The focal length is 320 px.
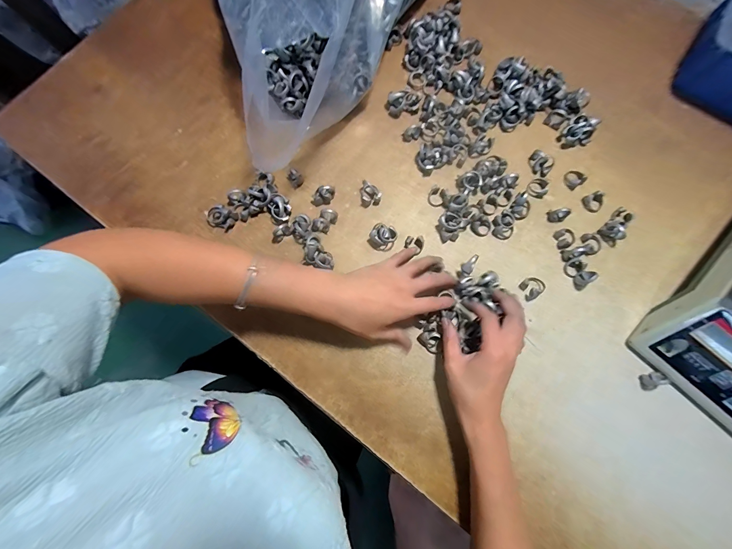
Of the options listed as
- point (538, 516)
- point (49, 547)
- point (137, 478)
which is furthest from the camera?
point (538, 516)

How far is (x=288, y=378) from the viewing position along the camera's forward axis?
0.38 m

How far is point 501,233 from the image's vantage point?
408 mm

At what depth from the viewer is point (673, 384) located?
369mm

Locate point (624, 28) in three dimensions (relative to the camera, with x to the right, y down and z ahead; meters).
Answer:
(0.380, -0.362, 0.477)

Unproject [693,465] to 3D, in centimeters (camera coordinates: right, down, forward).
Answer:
(36.5, 21.3, 36.2)

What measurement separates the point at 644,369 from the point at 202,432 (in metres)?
0.47

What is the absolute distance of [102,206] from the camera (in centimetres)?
41.4

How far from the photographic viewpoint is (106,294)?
10.06 inches

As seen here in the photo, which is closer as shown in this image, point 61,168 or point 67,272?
point 67,272

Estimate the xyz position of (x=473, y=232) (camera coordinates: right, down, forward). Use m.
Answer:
(0.137, -0.054, 0.412)

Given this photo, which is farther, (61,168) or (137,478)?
(61,168)

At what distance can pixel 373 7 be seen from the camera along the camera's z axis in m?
0.39

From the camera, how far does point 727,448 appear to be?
1.178 ft

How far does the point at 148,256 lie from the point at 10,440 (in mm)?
150

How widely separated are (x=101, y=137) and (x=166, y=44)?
164mm

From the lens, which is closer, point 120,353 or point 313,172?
point 313,172

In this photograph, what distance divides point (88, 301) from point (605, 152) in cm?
59.0

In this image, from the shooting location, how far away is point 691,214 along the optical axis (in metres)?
0.42

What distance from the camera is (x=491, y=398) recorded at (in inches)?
12.69

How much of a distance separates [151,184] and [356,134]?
276 millimetres

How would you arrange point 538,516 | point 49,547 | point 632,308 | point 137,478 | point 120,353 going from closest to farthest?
point 49,547 < point 137,478 < point 538,516 < point 632,308 < point 120,353

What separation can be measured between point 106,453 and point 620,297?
51.3 centimetres
